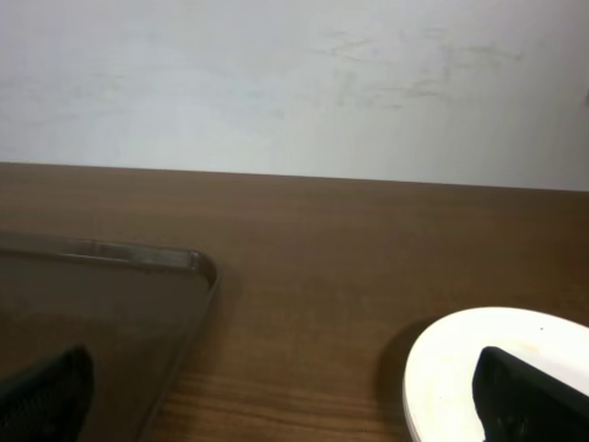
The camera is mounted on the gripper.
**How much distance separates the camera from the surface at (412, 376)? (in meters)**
0.269

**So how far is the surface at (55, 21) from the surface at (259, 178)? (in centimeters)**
36.4

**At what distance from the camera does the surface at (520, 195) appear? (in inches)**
22.9

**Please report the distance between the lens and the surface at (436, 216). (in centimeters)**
52.1

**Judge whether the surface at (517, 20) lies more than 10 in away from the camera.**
Yes

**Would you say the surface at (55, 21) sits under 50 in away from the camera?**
Yes

